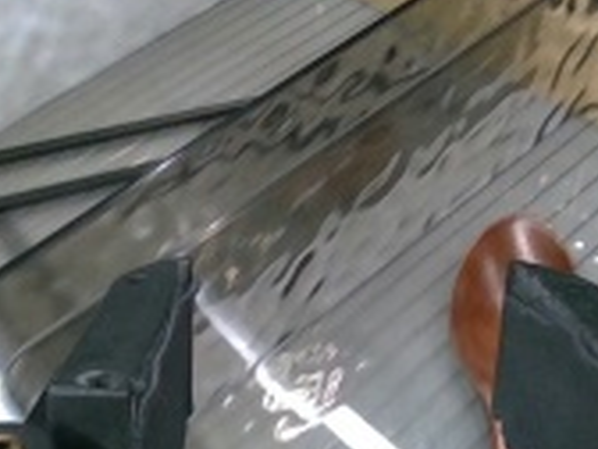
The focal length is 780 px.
measured depth of the spot at pixel (272, 390) (centimetres) = 25.5
the spot at pixel (112, 26) to the spot at pixel (101, 226) straight line (centimetres) = 18.7
Distance (the spot at pixel (272, 390), the spot at pixel (290, 279)) (centimetres) = 3.8
sensor-to-spot at pixel (290, 279) distance (centimetres) = 25.1
depth reading for the spot at pixel (23, 90) (centimetres) = 35.5
depth order the spot at pixel (101, 226) vs the spot at pixel (112, 26) - farther = spot at pixel (112, 26)
the spot at pixel (265, 383) ↔ the spot at pixel (23, 90) distance (centimetres) = 19.0
